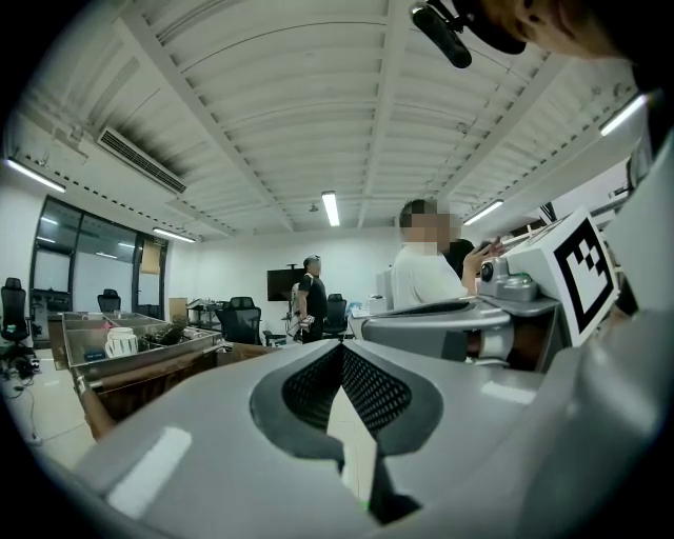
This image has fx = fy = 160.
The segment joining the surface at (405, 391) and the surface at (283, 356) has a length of 66 millimeters.
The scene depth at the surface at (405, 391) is 54 millimeters.
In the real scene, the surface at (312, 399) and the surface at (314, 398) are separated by 2 millimeters, point to point.
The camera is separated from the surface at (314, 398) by 74 millimeters.
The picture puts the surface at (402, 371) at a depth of 63 millimeters.
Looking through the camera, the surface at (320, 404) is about 77 millimeters away.
